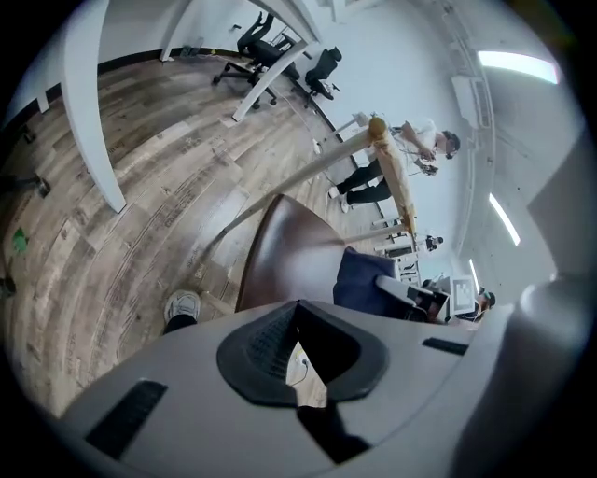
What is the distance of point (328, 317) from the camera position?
0.079 m

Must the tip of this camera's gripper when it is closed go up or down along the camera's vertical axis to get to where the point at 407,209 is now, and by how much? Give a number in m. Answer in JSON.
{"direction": "up", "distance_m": 0.131}

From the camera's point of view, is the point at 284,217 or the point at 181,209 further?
the point at 181,209

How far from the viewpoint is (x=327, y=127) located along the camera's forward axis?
249.3cm

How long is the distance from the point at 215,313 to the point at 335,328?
61.8 centimetres

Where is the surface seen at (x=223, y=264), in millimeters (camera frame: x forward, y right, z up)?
(576, -322, -129)

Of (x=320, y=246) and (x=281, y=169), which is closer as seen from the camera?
(x=320, y=246)

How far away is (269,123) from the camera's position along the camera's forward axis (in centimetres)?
106.0

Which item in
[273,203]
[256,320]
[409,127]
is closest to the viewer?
[256,320]

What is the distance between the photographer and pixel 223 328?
6.6 cm

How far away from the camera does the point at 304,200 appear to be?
3.755ft

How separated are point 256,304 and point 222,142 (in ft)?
2.936

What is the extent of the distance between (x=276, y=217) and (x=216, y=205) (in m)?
0.458

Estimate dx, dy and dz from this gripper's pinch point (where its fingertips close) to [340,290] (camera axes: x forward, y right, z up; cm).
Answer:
(12.6, 7.0, -4.6)

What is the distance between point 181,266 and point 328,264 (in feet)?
1.781

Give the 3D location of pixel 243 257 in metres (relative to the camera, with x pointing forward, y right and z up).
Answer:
(0.657, -0.255, -0.105)

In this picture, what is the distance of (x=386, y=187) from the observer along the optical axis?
1.258 meters

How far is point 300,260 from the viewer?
332 millimetres

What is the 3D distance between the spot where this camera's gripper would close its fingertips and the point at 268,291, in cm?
16.1

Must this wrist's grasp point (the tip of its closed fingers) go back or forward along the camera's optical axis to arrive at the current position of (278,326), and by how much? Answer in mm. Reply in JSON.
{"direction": "back", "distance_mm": 29}

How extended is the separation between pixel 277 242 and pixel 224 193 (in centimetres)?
52.9

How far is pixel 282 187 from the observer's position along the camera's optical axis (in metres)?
0.331

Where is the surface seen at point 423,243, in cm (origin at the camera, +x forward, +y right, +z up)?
(238.1, 270.1, -16.1)

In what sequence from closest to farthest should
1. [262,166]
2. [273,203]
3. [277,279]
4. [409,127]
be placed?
1. [277,279]
2. [273,203]
3. [262,166]
4. [409,127]

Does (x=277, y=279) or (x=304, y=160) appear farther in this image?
(x=304, y=160)

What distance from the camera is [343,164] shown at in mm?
2377

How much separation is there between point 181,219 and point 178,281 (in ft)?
0.805
